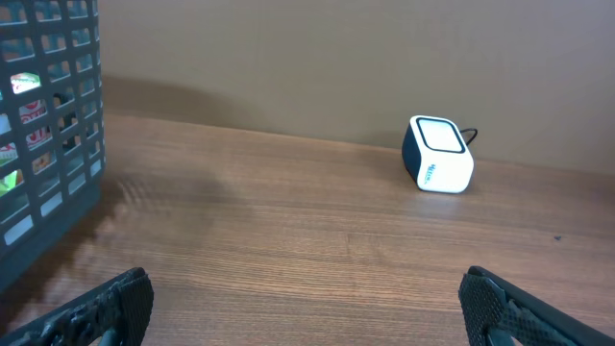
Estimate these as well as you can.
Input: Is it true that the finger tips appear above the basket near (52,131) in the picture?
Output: No.
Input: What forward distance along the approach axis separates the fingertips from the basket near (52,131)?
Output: 18.1 centimeters.
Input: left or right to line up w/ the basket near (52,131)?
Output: Left.
